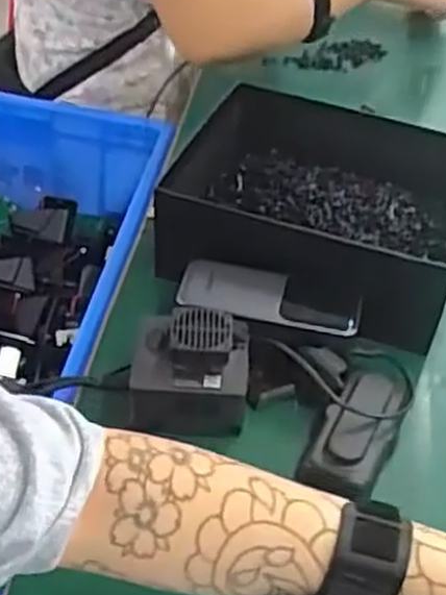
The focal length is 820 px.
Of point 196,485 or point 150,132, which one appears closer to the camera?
point 196,485

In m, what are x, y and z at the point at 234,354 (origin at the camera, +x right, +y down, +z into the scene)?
(0.008, 0.039, 0.557)

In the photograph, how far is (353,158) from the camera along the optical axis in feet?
2.453

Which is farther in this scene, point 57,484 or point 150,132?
point 150,132

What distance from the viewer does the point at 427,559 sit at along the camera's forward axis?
378mm

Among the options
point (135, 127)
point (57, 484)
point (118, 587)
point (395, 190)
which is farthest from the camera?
point (135, 127)

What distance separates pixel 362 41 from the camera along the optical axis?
1.010 meters

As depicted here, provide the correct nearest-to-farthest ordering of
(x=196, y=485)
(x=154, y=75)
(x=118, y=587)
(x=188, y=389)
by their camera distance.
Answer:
1. (x=196, y=485)
2. (x=118, y=587)
3. (x=188, y=389)
4. (x=154, y=75)

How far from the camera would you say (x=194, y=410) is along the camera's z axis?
1.776ft

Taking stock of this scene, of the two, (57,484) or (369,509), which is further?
(369,509)

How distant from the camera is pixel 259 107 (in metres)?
0.750

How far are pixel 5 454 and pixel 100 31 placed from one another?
80.4 cm

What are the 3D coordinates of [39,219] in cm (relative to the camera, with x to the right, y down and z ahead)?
(-20.3, -8.5, 92.4)

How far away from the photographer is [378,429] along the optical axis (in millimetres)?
534

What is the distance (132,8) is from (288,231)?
1.681ft

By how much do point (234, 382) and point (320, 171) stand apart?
0.872ft

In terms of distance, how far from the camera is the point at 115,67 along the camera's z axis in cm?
105.6

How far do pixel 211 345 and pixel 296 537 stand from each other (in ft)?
0.627

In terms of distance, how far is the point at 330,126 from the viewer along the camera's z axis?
73.8 centimetres

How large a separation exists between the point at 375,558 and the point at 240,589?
67mm

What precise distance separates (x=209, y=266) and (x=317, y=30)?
0.408 metres

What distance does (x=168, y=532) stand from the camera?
14.78 inches

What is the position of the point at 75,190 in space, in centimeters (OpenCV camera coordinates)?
(-17.2, -12.3, 98.0)
